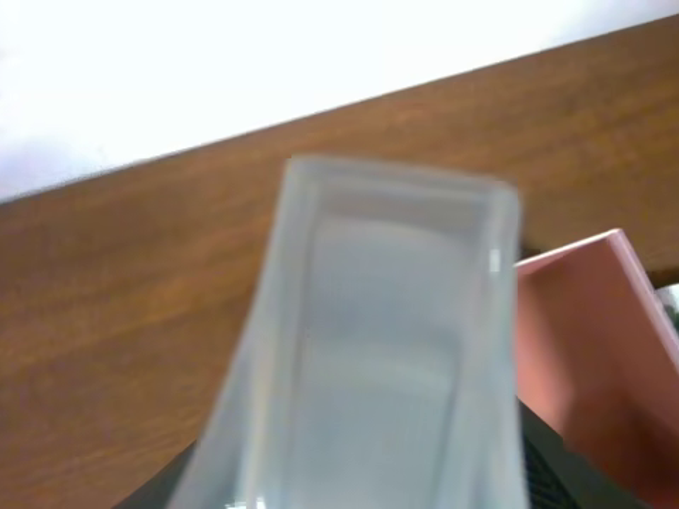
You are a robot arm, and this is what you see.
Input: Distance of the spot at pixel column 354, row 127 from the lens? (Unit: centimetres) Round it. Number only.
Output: 44
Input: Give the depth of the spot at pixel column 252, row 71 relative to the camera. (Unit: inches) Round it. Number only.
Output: 15
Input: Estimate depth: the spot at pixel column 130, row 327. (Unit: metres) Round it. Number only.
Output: 0.39
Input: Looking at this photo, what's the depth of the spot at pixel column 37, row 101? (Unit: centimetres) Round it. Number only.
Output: 34
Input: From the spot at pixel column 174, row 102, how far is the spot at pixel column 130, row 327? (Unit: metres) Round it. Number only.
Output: 0.19
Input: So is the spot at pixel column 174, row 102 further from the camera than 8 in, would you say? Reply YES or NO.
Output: YES.
